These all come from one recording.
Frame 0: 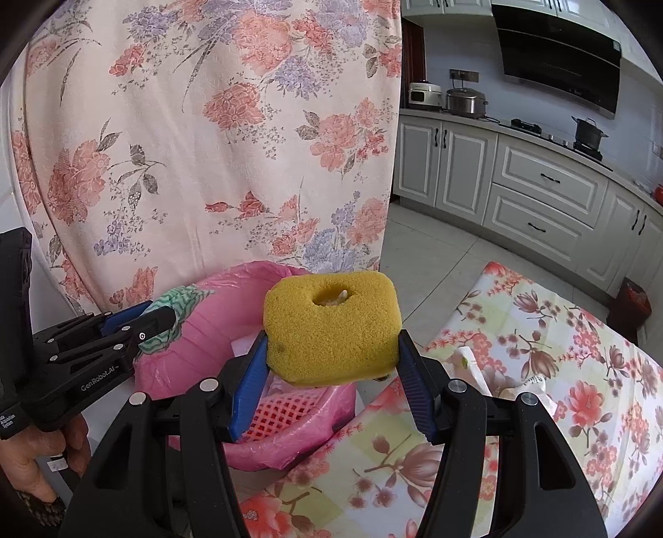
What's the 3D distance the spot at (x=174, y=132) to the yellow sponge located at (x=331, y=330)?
about 323 mm
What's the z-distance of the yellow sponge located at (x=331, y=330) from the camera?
about 111 mm
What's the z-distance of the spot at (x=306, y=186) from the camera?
about 430 mm
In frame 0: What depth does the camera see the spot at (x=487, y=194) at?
about 1359 mm
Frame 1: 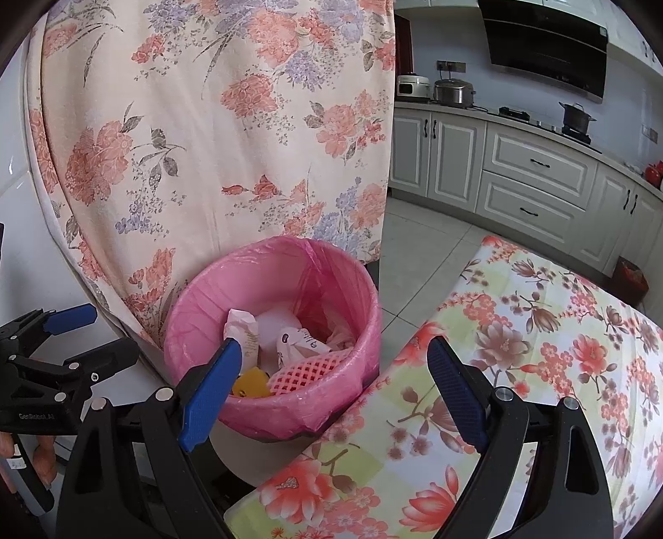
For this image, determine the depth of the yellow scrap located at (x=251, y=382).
about 304 mm
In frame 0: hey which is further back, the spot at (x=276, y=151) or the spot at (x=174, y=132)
the spot at (x=276, y=151)
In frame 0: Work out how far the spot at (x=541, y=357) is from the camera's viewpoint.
about 248 mm
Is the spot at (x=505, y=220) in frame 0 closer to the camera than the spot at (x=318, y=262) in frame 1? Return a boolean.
false
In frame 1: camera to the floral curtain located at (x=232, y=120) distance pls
about 316 mm
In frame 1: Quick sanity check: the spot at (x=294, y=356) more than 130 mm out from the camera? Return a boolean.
true
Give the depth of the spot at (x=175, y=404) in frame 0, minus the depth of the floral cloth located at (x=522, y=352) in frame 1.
-186 mm
